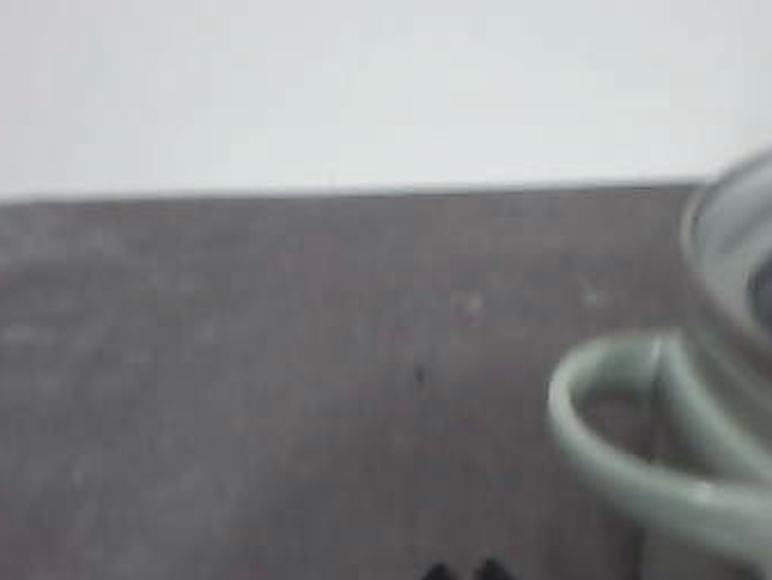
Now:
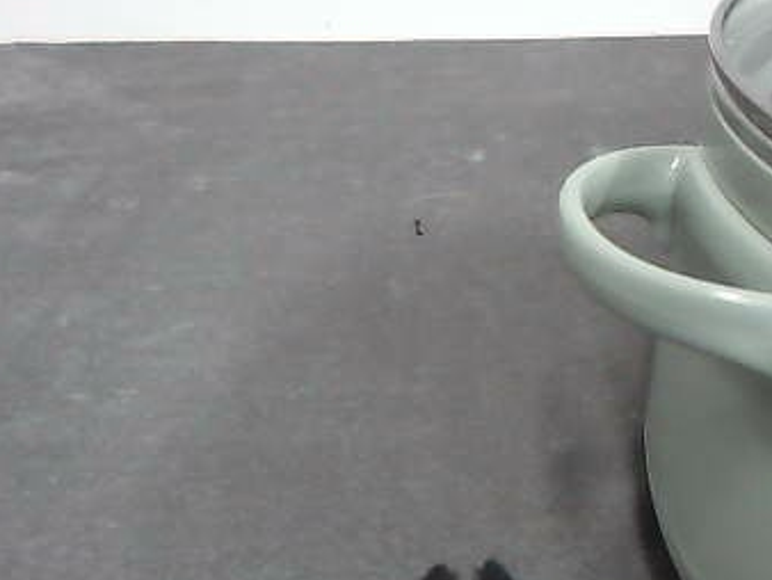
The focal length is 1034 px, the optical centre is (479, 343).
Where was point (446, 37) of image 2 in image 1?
[444, 186]
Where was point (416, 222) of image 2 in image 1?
[417, 371]
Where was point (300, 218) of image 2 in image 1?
[305, 368]
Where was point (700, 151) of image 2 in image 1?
[678, 336]
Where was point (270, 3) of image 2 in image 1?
[278, 157]
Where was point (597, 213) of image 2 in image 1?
[583, 404]
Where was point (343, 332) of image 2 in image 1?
[347, 484]
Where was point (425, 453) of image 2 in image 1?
out of view
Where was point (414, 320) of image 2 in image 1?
[415, 472]
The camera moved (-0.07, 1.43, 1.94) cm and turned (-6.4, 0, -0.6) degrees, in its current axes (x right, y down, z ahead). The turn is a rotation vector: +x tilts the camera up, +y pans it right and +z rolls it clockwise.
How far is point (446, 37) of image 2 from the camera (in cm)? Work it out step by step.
In image 1: (444, 186)
Lens distortion: small
Without the rotation = (444, 186) rotated by (6.4, 0, 0.6) degrees = (445, 65)
Shift in y = 65 - 37 = 28 px
Pixels from centre = 65 - 343 = -278 px
Depth = (focal length * move down - pixels from centre * move ahead) / shift = (1034 * 1.43 - (-278) * 1.94) / 28 = (1478.62 - (-539.32)) / 28 = 2017.94 / 28 = 72.1 cm
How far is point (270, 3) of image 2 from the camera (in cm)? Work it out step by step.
In image 1: (278, 157)
Lens distortion: small
Without the rotation = (278, 157) rotated by (6.4, 0, 0.6) degrees = (275, 33)
Shift in y = 33 - 3 = 30 px
Pixels from centre = 33 - 343 = -310 px
Depth = (focal length * move down - pixels from centre * move ahead) / shift = (1034 * 1.43 - (-310) * 1.94) / 30 = (1478.62 - (-601.4)) / 30 = 2080.02 / 30 = 69.3 cm
